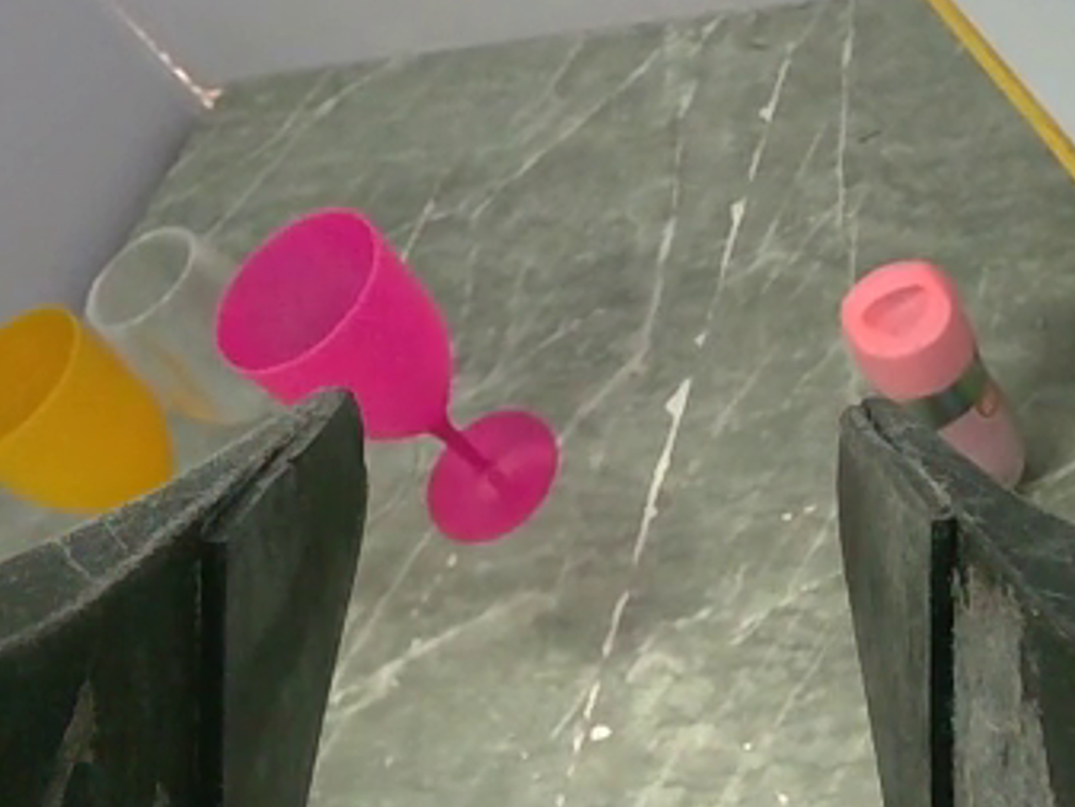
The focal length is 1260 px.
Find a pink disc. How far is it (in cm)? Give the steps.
Location: (486, 499)
Endpoints: (440, 529), (543, 425)
Apparent size = sqrt((543 - 440)^2 + (529 - 425)^2) = 146 px
Actual size: about 7.3 cm
Distance from the camera = focal length * actual size / apparent size = 1260 * 7.3 / 146 = 63.0 cm
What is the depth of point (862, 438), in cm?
13.6
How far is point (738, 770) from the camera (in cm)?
49.1
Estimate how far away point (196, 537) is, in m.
0.098
